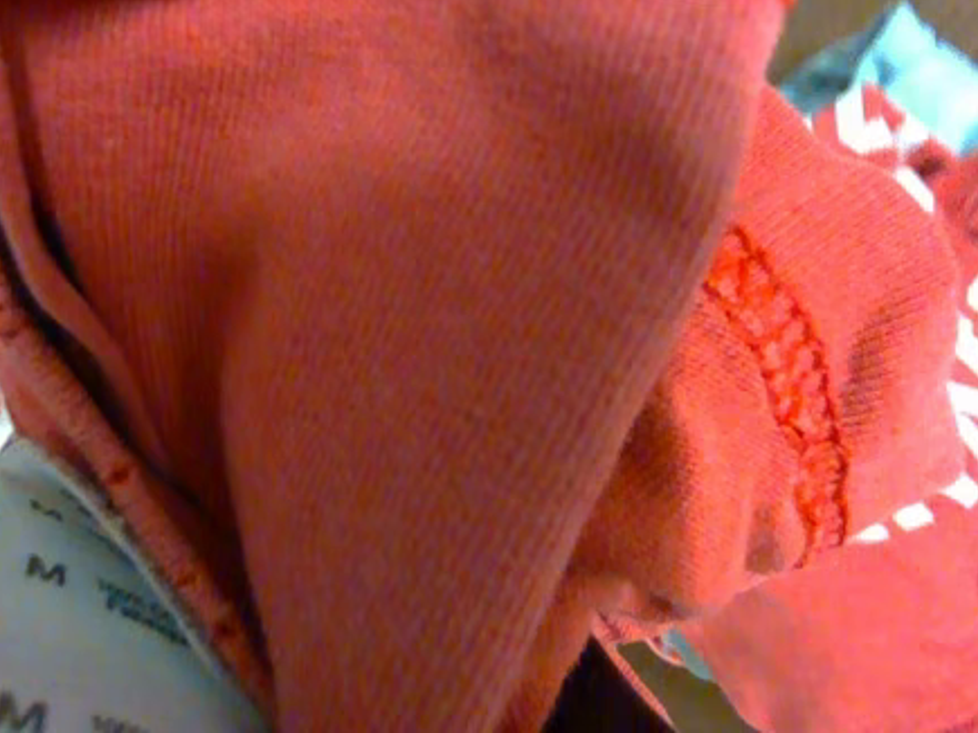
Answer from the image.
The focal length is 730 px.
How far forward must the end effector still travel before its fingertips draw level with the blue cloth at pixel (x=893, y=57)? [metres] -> 0.197
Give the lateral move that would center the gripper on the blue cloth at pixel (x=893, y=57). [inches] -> 6.5 to the right
